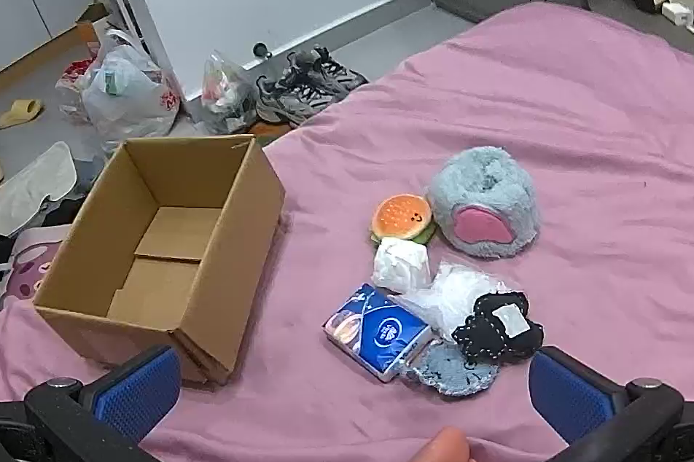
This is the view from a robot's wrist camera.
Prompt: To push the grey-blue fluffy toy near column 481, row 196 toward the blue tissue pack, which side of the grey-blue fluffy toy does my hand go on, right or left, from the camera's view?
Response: right

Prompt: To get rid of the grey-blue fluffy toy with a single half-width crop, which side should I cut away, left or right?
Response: right

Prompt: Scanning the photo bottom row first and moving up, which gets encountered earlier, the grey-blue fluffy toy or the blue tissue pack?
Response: the blue tissue pack

